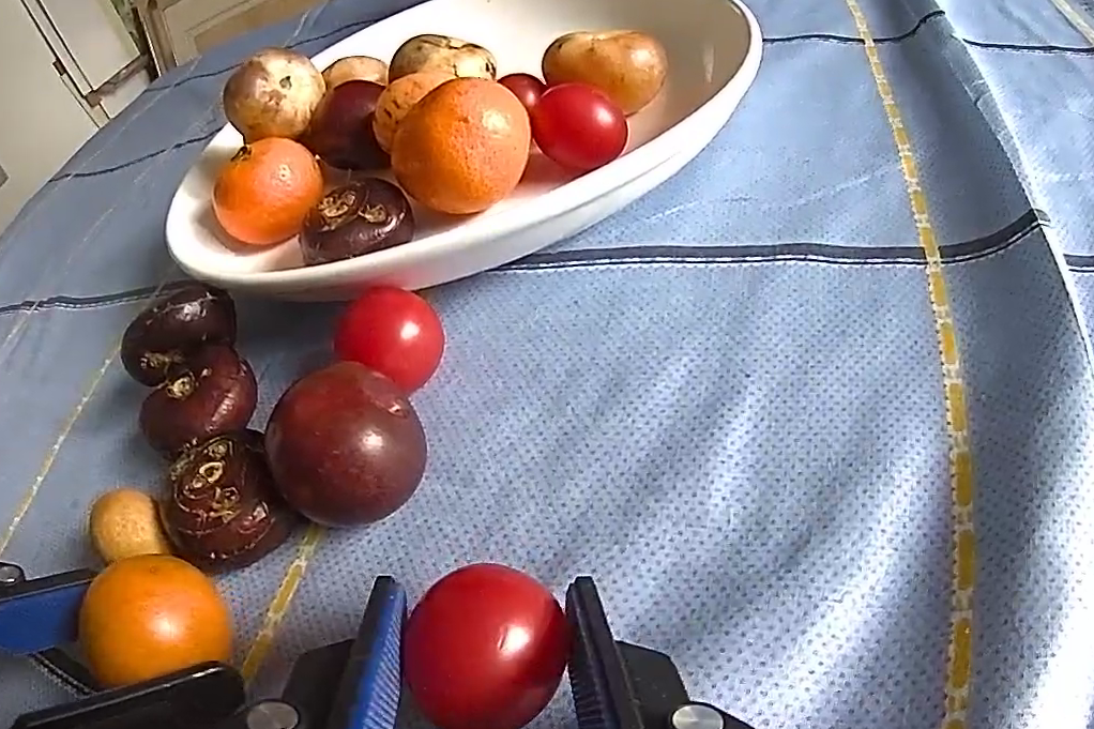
the red tomato at pixel (485, 644)_width ... 2.9 centimetres
the white bowl or the red tomato at pixel (485, 644) nearer camera ... the red tomato
